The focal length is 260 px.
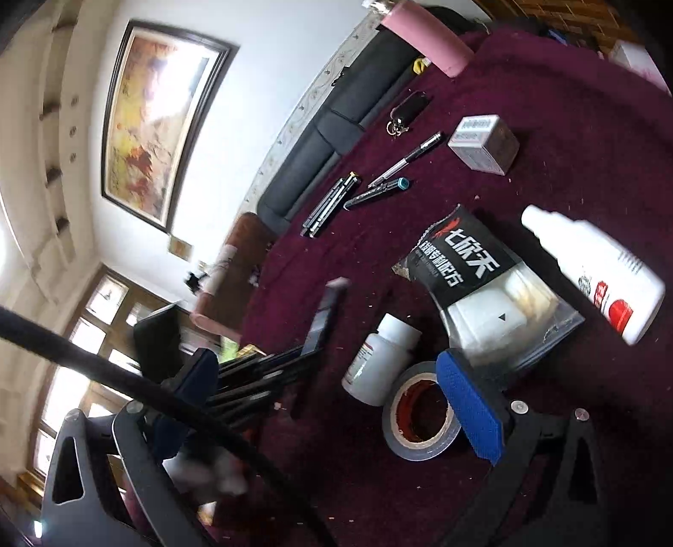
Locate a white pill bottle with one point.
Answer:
(383, 359)

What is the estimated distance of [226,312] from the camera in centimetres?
147.7

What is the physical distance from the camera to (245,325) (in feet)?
2.296

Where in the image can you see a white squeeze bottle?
(594, 269)

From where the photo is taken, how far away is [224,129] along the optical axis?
4.893ft

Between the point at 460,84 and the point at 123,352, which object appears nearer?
the point at 460,84

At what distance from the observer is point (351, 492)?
0.146m

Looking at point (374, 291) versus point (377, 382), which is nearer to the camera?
point (377, 382)

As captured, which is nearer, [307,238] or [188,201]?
[307,238]

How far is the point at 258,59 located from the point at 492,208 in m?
1.669

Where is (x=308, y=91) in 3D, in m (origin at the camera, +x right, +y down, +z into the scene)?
(-0.154, -1.093, 1.306)

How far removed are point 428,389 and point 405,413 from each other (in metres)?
0.021

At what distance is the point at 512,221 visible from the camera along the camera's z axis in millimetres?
147

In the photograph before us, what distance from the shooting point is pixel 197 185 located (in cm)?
182.2

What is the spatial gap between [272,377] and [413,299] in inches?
5.13

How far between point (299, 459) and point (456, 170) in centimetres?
32.6

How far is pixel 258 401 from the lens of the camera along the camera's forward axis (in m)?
0.171

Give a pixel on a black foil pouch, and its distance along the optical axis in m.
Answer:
(470,269), 0.121 m

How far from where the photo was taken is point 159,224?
2.141 metres

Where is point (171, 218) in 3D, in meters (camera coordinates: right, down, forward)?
(-1.530, -0.525, 2.077)
